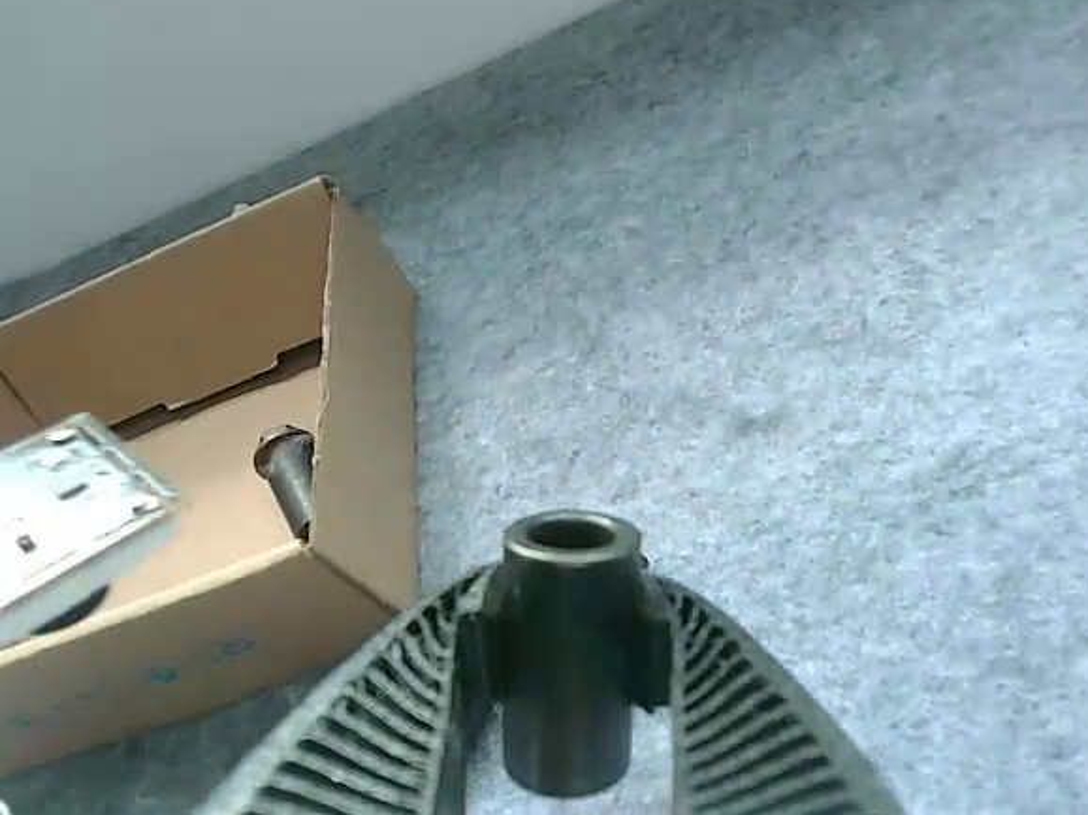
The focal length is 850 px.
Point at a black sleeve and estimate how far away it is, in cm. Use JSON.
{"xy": [561, 642], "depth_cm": 10.4}
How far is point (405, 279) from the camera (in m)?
0.321
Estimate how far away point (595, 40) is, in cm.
38.7
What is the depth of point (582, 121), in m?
0.352
